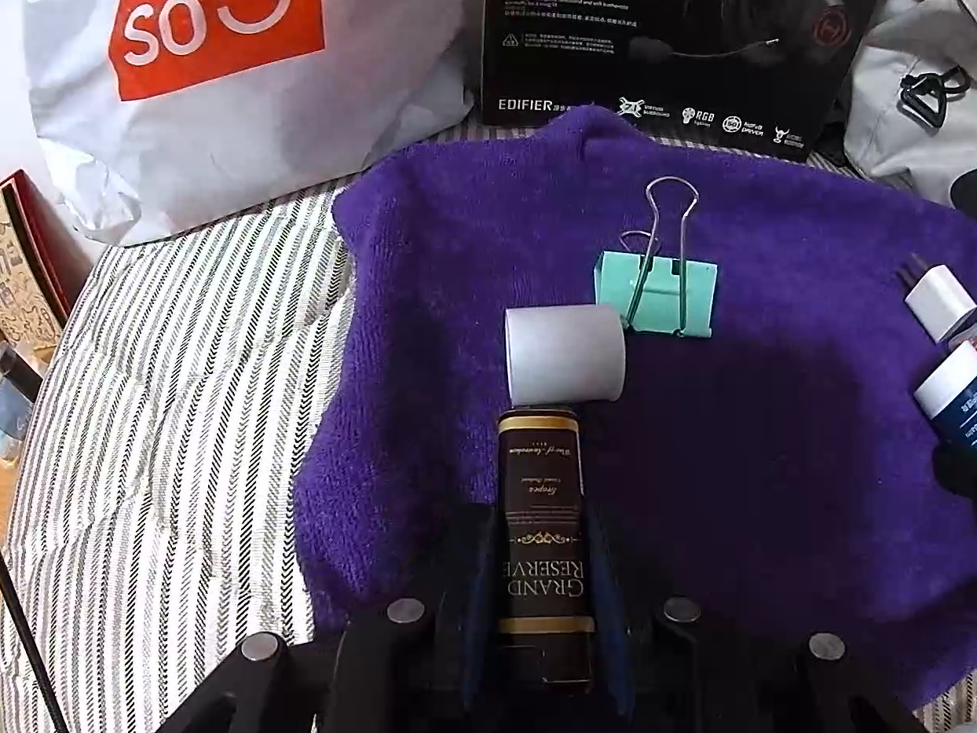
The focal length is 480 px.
**Question:** Do you know how wide the white tape roll @ (567,356) is? Give it in metres.
**Answer:** A grasp on the white tape roll @ (567,356) requires a jaw opening of about 0.032 meters.

**Question:** Compare the depth of the black headset box and the white tape roll @ (567,356); which is closer to the camera?
**Answer:** The black headset box and the white tape roll @ (567,356) differ in depth, and the closer of them is the white tape roll.

